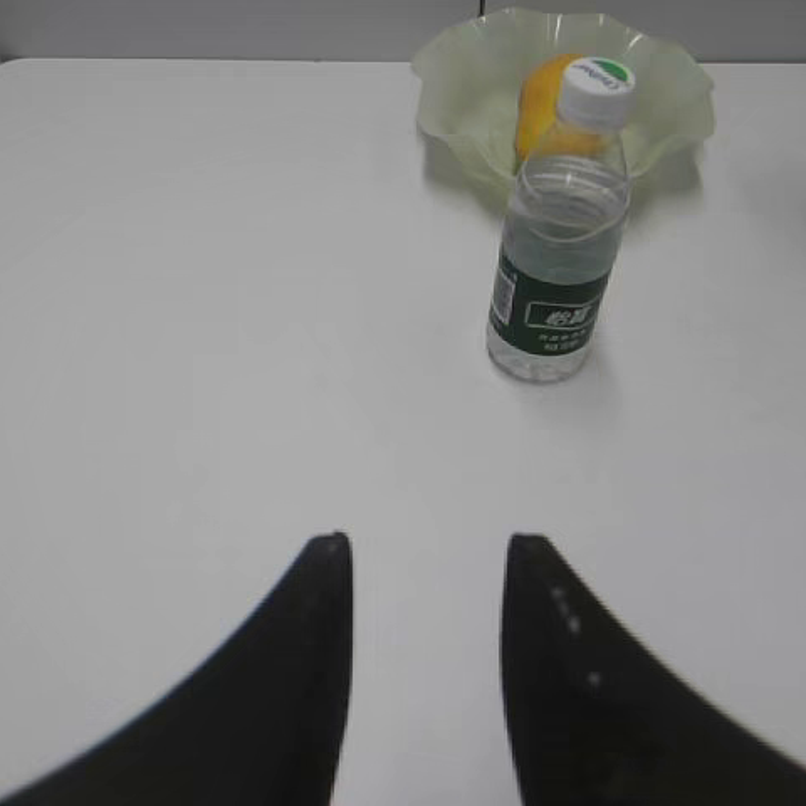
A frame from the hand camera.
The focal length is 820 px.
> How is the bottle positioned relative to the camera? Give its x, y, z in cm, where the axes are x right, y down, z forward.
[7.1, -6.5, 37.9]
